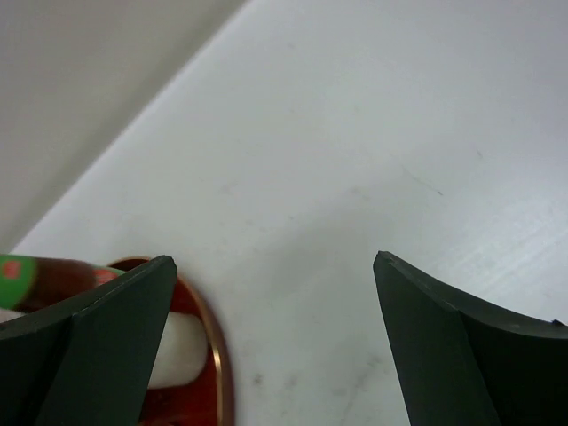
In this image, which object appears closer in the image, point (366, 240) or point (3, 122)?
point (366, 240)

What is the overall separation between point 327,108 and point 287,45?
0.118m

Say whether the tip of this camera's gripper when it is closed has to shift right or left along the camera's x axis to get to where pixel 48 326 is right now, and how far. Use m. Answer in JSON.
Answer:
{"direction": "left", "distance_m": 0.046}

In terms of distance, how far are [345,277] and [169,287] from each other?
6.21 inches

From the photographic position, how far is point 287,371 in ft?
0.879

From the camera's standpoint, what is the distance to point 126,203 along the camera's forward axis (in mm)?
466

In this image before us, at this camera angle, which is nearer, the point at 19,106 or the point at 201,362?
the point at 201,362

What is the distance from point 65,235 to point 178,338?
1.143 ft

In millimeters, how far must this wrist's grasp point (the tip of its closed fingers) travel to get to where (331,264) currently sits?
136

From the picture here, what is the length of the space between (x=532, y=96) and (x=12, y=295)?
397 mm

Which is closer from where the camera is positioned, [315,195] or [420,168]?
[420,168]

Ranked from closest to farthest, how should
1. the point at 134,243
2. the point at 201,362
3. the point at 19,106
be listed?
the point at 201,362
the point at 134,243
the point at 19,106

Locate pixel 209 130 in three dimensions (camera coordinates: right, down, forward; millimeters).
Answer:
(-91, -103, 420)

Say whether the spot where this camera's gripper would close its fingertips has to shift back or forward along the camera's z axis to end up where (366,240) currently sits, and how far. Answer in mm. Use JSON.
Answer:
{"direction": "forward", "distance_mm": 120}

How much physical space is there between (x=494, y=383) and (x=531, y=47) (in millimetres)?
279

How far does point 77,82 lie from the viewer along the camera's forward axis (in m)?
0.486

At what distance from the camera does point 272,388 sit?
0.270 metres

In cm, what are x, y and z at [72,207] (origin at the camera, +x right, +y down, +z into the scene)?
(-33.6, -1.4, 54.5)

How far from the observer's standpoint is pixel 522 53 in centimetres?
25.2

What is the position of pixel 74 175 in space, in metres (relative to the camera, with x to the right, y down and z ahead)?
(-0.355, -0.069, 0.583)

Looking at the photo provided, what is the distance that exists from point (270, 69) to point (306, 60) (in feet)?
0.158

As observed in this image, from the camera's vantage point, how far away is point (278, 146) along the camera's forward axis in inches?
13.82

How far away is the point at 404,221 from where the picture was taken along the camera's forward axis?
0.258 meters

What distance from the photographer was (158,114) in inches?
19.58

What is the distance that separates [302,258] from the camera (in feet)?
0.964

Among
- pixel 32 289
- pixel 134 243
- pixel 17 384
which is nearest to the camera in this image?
pixel 17 384

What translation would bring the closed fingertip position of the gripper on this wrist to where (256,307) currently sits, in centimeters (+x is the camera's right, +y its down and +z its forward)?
(-2.0, 6.0, 15.3)
